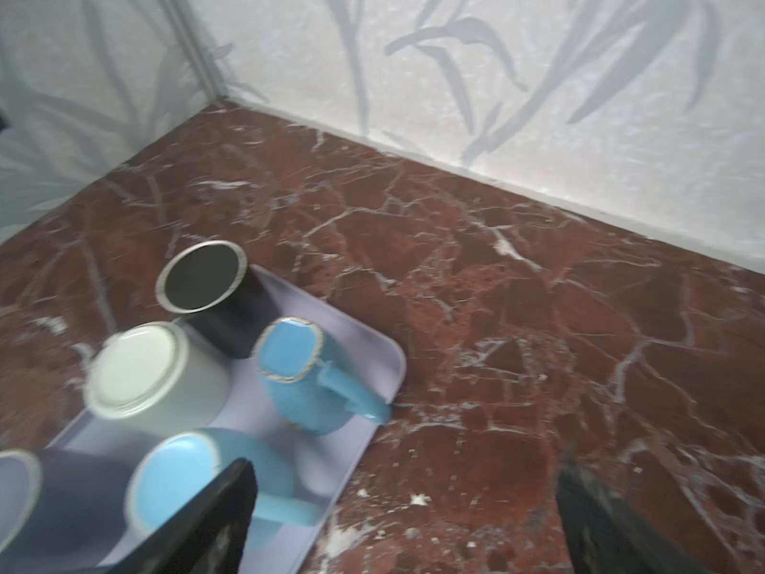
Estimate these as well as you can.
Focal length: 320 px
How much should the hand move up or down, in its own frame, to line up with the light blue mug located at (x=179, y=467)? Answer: 4.2 inches down
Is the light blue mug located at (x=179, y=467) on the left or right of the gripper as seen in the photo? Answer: left
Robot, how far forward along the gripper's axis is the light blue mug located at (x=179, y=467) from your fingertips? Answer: 3.2 inches
